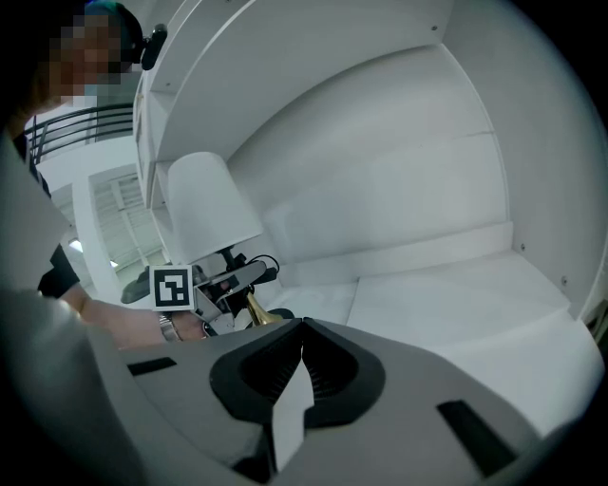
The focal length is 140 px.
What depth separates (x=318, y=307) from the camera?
1.114 ft

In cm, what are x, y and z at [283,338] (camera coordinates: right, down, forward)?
(-1.3, 5.8, 7.8)

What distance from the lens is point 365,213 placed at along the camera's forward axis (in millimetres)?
321

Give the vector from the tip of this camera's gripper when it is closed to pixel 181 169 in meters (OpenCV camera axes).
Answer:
(-0.179, -0.167, 0.057)

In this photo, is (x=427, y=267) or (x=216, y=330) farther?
(x=427, y=267)

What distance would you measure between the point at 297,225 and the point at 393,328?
344 mm

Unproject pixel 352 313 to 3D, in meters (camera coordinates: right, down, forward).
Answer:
(0.096, 0.138, 0.261)

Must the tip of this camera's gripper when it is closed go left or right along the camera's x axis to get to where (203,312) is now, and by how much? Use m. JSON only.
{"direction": "left", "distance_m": 0.126}

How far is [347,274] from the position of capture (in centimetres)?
38.1

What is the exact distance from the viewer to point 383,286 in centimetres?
29.6

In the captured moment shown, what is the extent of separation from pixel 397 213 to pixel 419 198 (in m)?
0.057

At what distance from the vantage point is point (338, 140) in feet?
0.920

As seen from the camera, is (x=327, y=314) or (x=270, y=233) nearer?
(x=327, y=314)

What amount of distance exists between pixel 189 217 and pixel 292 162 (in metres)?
0.286

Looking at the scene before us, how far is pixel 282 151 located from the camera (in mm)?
350

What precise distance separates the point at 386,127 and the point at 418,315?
1.191 ft

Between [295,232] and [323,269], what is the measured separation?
139mm

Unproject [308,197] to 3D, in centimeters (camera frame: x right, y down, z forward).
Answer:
(1.0, -12.4, 37.3)

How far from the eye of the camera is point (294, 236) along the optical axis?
0.444 metres

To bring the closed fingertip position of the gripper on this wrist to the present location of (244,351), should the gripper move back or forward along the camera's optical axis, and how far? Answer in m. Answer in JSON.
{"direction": "back", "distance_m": 0.048}

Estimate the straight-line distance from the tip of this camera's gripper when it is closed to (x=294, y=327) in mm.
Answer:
16

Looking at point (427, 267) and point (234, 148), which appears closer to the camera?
point (427, 267)

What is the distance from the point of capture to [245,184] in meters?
0.452

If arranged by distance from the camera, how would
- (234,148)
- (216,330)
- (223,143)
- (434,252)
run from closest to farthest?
(216,330)
(434,252)
(223,143)
(234,148)

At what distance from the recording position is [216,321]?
168mm

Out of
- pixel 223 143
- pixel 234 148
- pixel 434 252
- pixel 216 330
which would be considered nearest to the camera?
pixel 216 330

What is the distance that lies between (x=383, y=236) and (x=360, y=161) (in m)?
0.181
